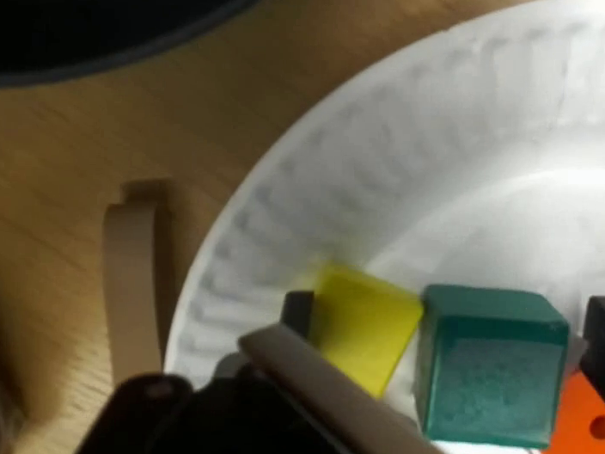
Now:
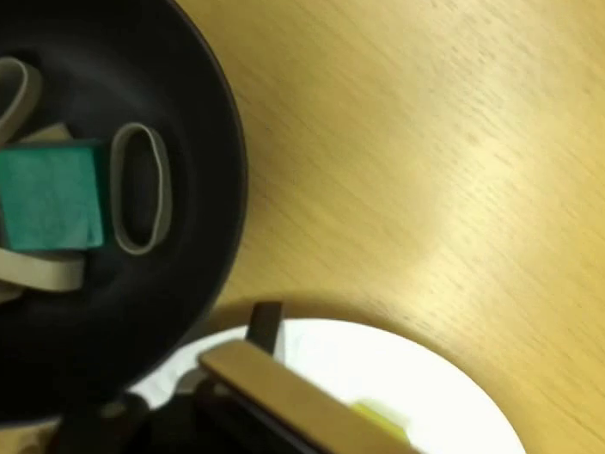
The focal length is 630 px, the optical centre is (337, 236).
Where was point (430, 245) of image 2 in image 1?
out of view
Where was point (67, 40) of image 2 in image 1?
out of view
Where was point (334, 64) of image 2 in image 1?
out of view
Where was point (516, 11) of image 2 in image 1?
out of view
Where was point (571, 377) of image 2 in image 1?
out of view
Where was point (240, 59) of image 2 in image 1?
out of view
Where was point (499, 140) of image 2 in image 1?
out of view
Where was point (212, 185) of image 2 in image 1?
out of view
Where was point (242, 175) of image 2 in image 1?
out of view
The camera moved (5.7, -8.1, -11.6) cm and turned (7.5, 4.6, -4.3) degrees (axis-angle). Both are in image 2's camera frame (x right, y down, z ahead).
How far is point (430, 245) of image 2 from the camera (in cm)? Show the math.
Match in image 1: out of view, so can't triangulate
Depth by eye ≈ 28.5 cm
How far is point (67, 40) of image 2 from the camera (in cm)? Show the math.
Match in image 1: out of view, so can't triangulate
Depth by eye ≈ 25.7 cm
